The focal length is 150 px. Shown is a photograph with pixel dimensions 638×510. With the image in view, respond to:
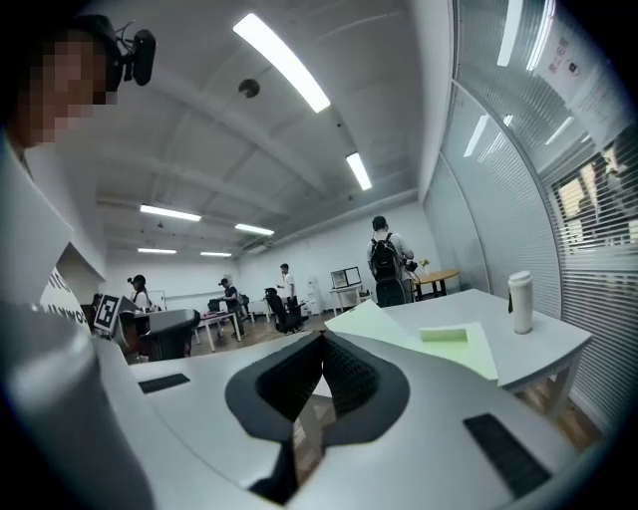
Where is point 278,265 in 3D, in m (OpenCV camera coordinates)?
(-1.712, 0.357, 5.633)

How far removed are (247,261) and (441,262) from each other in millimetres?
7182

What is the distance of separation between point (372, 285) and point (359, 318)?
147.03 inches

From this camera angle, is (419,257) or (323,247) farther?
(323,247)

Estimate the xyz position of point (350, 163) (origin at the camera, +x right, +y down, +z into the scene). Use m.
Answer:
(0.464, -1.585, 2.328)

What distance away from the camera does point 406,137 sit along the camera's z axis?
2530mm

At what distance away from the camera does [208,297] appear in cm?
495.9

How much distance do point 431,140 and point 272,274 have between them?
595.7cm

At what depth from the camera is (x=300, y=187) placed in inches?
155.73

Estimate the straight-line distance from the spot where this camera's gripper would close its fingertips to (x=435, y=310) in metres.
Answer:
1.023

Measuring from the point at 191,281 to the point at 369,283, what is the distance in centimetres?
627.9

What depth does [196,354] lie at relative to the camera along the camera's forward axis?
7.320 ft

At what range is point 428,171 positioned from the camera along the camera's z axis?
2.232m

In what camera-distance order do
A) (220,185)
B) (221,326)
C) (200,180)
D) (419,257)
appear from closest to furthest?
(200,180)
(220,185)
(419,257)
(221,326)

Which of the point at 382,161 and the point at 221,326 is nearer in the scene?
the point at 382,161

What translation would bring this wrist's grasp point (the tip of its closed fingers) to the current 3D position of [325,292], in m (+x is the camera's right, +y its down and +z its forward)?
(0.075, 1.090, 4.564)

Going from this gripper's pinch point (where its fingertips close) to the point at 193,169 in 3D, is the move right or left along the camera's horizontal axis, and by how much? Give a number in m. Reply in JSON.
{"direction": "left", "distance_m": 2.668}

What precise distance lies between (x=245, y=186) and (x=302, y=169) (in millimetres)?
1490

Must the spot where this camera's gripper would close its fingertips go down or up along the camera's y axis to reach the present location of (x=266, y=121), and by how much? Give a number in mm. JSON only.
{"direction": "up", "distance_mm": 2312}

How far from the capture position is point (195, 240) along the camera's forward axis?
4726 mm

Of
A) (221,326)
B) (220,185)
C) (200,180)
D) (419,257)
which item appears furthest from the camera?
(221,326)

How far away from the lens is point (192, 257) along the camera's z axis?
16.025 feet

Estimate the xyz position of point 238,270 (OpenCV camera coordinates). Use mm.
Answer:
(-3942, 666, 6478)

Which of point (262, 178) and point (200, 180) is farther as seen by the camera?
point (262, 178)

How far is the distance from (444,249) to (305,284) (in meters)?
4.066

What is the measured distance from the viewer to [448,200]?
1.903 meters

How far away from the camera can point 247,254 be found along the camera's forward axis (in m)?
6.581
